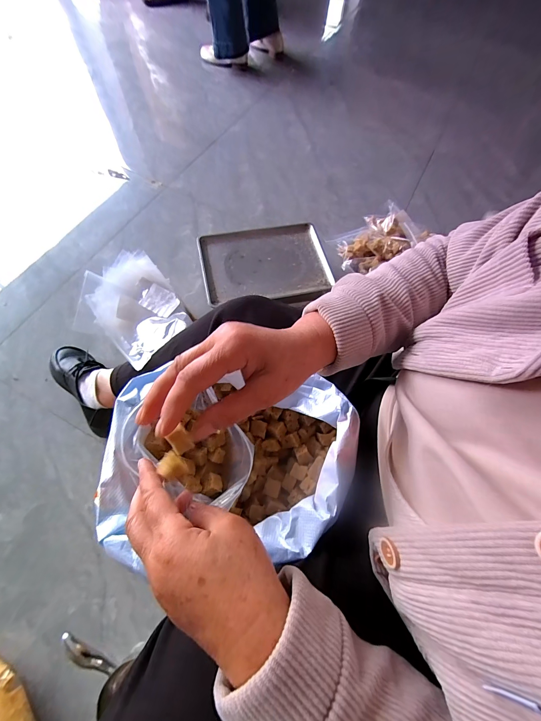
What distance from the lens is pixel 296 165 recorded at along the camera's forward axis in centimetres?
112.1

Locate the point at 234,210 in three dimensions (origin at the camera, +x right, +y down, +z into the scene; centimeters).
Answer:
(-12.6, -53.0, 99.6)

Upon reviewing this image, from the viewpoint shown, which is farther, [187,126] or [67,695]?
[187,126]

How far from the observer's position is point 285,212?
1.027m

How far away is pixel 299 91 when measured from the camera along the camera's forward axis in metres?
1.337

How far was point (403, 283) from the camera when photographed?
27.6 cm

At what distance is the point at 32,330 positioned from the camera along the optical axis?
2.517ft

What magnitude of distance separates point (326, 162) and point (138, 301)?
1008mm

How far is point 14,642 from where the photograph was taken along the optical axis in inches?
20.27

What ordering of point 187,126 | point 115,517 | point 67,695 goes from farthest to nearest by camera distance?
point 187,126 > point 67,695 > point 115,517

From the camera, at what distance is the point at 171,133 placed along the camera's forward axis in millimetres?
1159

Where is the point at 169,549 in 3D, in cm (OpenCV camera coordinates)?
(-6.3, 11.8, 17.5)

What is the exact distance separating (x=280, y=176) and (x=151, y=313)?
2.623 feet

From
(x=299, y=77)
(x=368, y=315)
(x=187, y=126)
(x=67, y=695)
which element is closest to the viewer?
(x=368, y=315)

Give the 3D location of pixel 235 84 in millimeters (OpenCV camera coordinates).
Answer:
(-161, -1267, 1297)

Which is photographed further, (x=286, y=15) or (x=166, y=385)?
(x=286, y=15)

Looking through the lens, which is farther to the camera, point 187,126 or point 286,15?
point 286,15

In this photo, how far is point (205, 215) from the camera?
0.981 metres

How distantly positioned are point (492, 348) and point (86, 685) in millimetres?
828

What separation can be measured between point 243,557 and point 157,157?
1.464 metres

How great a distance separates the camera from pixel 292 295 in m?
0.739

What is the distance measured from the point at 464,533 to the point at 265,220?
1051 millimetres

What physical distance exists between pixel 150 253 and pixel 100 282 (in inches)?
13.02
